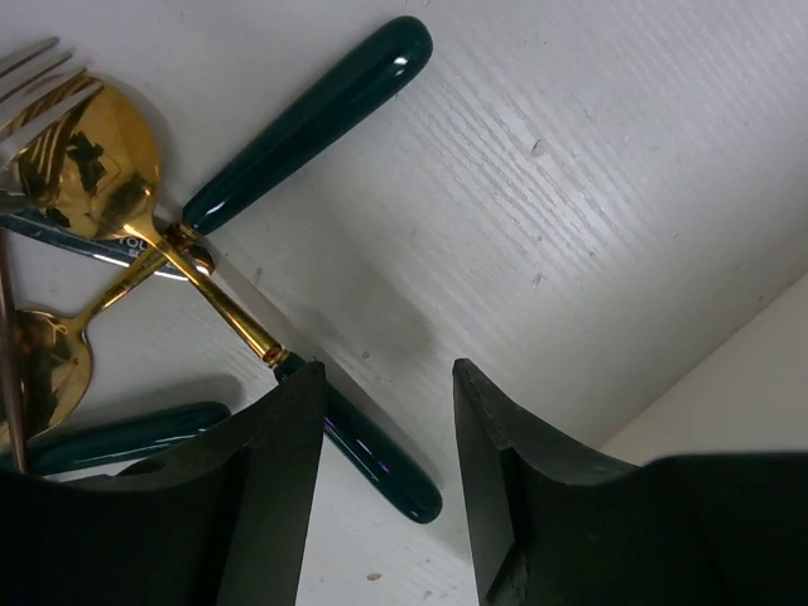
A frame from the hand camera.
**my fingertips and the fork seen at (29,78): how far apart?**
It's 125 millimeters.

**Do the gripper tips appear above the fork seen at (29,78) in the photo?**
No.

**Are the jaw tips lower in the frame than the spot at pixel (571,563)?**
No.

